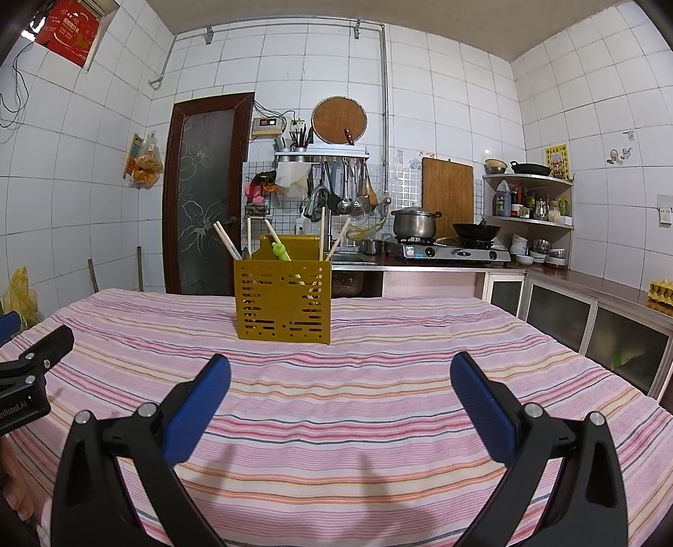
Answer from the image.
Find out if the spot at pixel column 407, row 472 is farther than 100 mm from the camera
Yep
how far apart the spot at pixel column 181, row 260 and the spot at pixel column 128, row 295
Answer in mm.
1306 mm
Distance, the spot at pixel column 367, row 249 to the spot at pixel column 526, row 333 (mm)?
1328 mm
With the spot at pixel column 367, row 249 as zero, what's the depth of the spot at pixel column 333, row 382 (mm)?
-1375 mm
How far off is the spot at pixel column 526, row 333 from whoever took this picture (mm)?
379 mm
